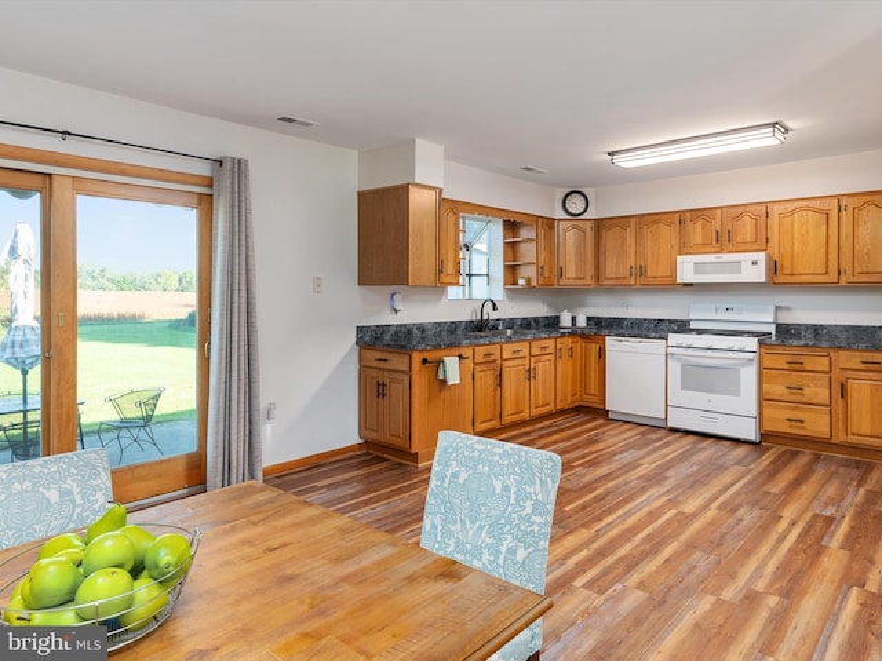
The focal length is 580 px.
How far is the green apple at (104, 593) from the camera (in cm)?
90.3
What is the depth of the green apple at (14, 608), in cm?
87.0
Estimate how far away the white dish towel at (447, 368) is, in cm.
453.1
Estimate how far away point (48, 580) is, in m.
0.905
